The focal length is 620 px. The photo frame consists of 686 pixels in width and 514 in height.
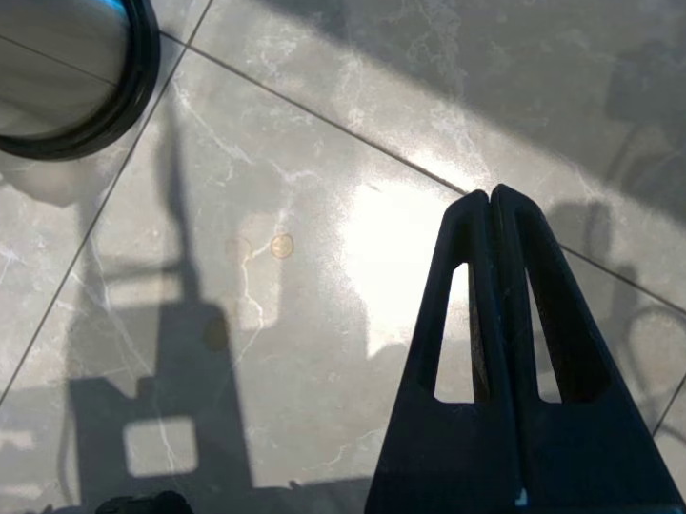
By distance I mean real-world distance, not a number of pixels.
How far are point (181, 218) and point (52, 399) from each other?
9.01 inches

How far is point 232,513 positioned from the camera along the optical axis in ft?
2.102

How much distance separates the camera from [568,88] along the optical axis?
0.556m

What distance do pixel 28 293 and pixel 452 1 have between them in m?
0.522

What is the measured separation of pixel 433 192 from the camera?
1.927 ft

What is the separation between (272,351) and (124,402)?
0.162m

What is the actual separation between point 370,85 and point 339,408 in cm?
32.1

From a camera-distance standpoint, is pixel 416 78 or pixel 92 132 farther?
pixel 92 132

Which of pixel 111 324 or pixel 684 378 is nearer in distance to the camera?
pixel 684 378

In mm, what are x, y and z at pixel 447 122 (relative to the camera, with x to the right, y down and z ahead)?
(103, -131, 584)

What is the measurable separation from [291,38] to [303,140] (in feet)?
0.338

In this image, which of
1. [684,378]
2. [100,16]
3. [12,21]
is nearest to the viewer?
[12,21]

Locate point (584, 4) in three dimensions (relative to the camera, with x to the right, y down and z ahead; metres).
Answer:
(0.232, -0.244, 0.550)

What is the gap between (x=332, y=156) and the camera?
2.001 feet

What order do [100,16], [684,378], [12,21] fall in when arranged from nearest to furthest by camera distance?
[12,21] → [684,378] → [100,16]

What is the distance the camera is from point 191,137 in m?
0.640

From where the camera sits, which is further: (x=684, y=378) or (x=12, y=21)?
(x=684, y=378)

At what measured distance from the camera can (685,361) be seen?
0.535m

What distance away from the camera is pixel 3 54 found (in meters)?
0.494

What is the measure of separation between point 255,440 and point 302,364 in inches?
3.54

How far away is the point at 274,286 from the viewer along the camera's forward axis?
626 mm

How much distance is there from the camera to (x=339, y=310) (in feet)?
2.009

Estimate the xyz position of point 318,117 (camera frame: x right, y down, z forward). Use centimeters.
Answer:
(-2.2, -13.8, 61.2)
